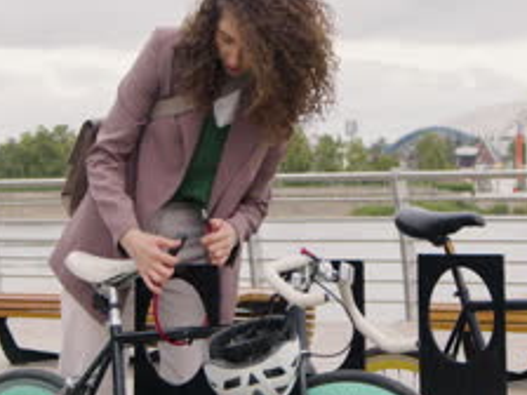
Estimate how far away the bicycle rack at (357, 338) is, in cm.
405.3
